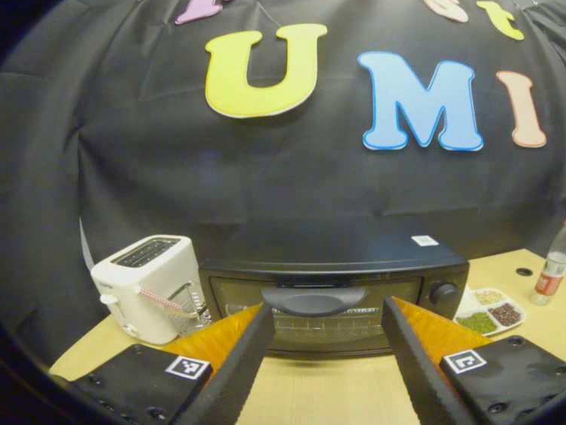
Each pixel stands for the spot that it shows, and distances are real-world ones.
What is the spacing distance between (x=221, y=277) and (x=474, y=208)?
0.69 metres

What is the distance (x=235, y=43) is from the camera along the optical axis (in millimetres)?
537

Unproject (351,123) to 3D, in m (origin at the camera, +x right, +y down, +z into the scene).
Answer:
(0.166, -0.254, 0.553)

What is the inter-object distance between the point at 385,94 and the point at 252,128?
14.45 inches

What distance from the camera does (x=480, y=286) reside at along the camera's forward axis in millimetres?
414

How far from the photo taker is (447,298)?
0.24m

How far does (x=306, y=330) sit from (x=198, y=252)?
48.1 centimetres

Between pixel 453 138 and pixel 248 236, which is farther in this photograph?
pixel 453 138

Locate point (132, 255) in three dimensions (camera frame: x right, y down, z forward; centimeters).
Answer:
(-29.4, 9.7, 39.7)

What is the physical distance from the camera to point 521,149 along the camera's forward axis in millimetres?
465

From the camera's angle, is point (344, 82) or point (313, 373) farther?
point (344, 82)

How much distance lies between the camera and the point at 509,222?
1.710 feet

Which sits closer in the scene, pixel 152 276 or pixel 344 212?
pixel 152 276

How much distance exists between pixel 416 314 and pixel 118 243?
91.0 cm

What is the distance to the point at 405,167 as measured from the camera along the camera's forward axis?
555 millimetres

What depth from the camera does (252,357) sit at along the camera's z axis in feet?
0.33

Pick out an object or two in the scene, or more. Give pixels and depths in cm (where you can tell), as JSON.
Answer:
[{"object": "clear bottle", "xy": [552, 271]}, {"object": "pale wooden table", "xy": [320, 404]}, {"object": "white toaster", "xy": [146, 286], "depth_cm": 32.9}, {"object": "curved door handle", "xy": [313, 300], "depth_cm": 25.5}]

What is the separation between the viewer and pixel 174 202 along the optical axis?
0.66m
